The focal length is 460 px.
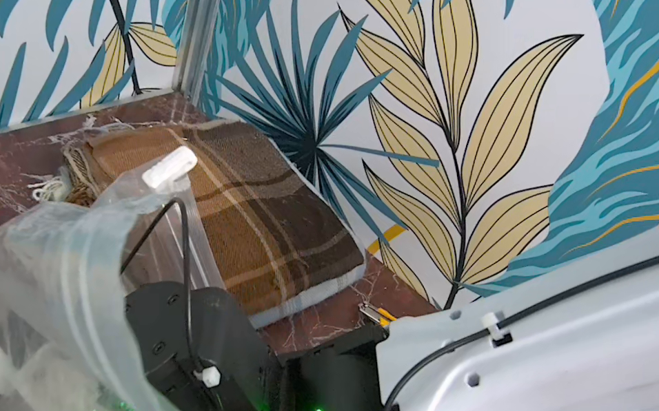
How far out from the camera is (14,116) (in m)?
0.590

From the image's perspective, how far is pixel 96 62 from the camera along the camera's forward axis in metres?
0.667

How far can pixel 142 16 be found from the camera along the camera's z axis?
70.0 cm

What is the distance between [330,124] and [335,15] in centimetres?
14.2

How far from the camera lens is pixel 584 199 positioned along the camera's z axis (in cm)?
60.8

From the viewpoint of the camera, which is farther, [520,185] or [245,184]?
[520,185]

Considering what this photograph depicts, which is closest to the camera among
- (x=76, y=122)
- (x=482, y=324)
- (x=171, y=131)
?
(x=482, y=324)

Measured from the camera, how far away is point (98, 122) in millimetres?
644

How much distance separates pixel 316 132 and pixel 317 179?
0.240 feet

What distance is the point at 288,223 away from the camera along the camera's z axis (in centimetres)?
56.5

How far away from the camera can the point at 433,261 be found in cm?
73.4

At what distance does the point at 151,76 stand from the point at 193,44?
8.7 cm

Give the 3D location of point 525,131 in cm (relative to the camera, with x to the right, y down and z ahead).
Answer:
(23.3, -7.9, 61.7)

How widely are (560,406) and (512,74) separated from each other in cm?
47.4

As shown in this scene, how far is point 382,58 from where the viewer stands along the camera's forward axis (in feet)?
2.217

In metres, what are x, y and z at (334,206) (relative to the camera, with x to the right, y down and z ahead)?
(0.004, 0.005, 0.789)

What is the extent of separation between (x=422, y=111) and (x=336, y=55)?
0.148 meters

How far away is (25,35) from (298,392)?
55.6 cm

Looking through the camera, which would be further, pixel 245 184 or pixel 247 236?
pixel 245 184

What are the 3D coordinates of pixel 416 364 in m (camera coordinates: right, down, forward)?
(0.039, 0.071, 0.218)

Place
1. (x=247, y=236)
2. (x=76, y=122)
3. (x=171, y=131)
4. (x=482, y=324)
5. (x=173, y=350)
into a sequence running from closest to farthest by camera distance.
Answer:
(x=173, y=350) → (x=482, y=324) → (x=247, y=236) → (x=171, y=131) → (x=76, y=122)

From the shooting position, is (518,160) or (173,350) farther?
(518,160)

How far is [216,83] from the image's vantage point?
2.737ft
